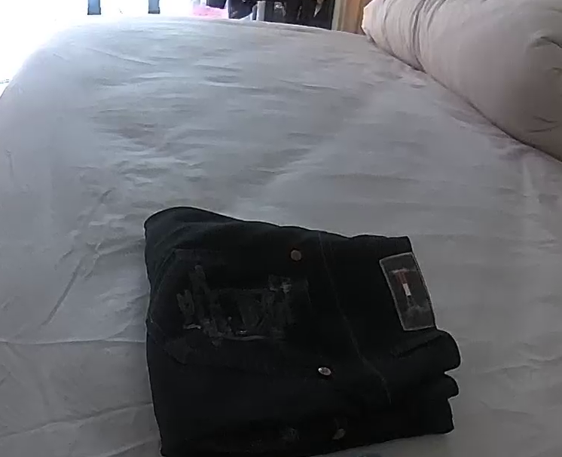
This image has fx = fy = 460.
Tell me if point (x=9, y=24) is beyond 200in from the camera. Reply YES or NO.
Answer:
NO
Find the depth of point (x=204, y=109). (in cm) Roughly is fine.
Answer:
87cm.
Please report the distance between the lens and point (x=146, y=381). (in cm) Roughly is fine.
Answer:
I'd estimate 38cm.
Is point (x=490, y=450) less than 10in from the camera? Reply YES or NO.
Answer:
NO
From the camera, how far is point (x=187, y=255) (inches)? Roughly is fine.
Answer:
Its depth is about 19in.
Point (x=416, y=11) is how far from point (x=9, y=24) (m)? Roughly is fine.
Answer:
My estimate is 2.34m.
